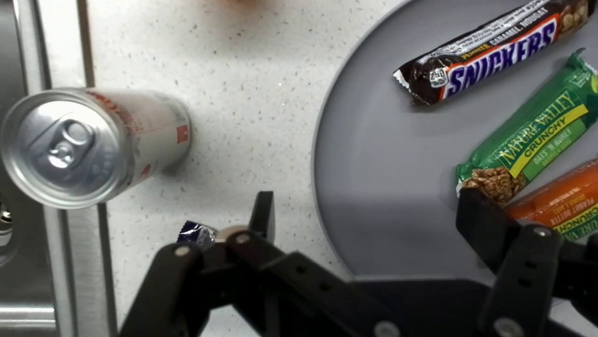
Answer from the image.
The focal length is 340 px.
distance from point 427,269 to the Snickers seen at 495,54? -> Roughly 169 millimetres in a straight line.
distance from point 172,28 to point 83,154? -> Roughly 128 millimetres in a straight line.
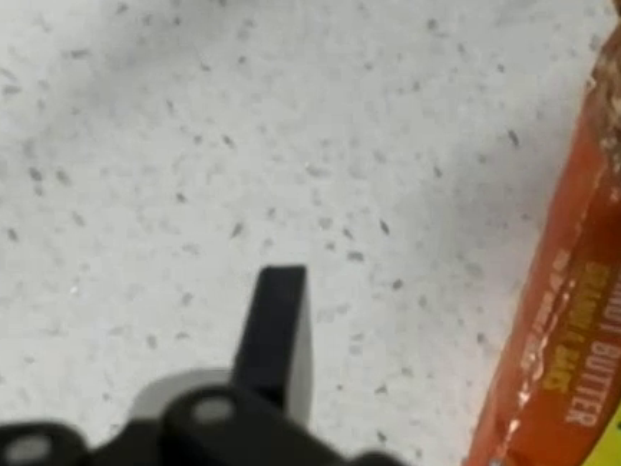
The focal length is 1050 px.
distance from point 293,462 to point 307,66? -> Roughly 103 millimetres in a straight line.
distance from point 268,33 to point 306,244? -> Roughly 42 millimetres in a straight line.
